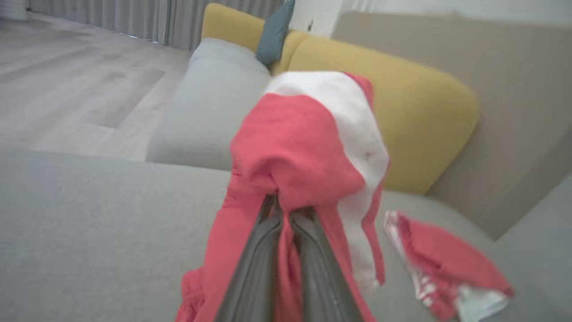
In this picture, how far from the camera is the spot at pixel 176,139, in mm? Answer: The estimated depth of the spot at pixel 176,139 from the camera is 523 mm.
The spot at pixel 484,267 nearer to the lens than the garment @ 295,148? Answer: no
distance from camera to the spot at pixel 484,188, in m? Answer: From where the picture was taken, the spot at pixel 484,188 is about 0.639 m away.
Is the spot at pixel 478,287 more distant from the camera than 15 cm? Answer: yes
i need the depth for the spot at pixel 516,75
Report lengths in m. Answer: The spot at pixel 516,75 lies at roughly 0.591 m from the camera.
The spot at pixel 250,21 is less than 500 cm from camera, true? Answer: yes
